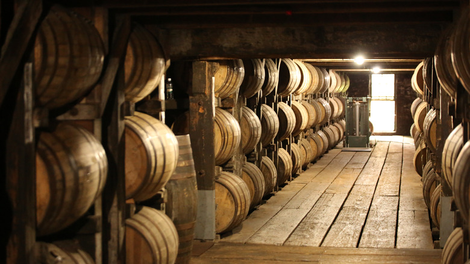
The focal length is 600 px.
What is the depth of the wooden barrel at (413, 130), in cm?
1603.1
